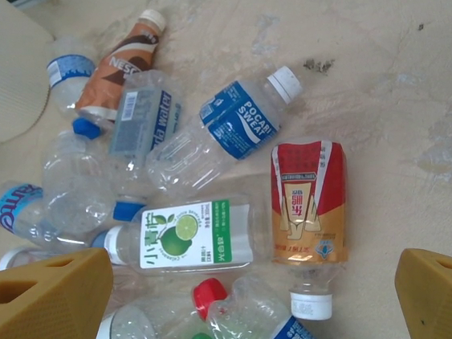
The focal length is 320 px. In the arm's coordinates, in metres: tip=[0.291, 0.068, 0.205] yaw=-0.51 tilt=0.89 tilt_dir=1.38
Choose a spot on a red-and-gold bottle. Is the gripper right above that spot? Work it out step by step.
Red-and-gold bottle: at (307, 202)
Going straight down, the gripper lands at: (331, 266)
Gap right in the picture ≈ -0.011 m
Gap up in the picture ≈ 0.043 m
Picture right, in the arm's axes = (cos(yaw), sin(yaw)) = (cos(-0.51), sin(-0.51)) = (0.873, -0.488)
Picture up, in the arm's axes = (-sin(yaw), cos(yaw)) = (0.488, 0.873)
Move = gap right × picture right + gap up × picture up = -0.011 × (0.873, -0.488) + 0.043 × (0.488, 0.873) = (0.011, 0.043) m
Target = tip + move = (0.291, 0.068) + (0.011, 0.043) = (0.302, 0.111) m
Distance to move = √(0.011² + 0.043²) = 0.044 m
Lined up (within 0.02 m)? 0.044 ≥ 0.02, so no
